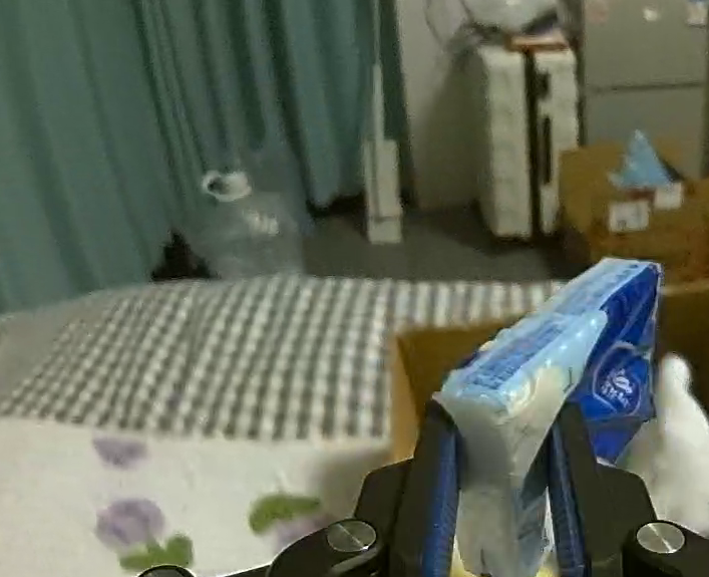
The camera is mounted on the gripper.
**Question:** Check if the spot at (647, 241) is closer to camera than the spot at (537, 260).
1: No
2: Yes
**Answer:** 2

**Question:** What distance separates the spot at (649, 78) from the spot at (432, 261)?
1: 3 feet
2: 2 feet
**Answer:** 1

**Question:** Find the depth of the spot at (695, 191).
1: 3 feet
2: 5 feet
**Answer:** 2

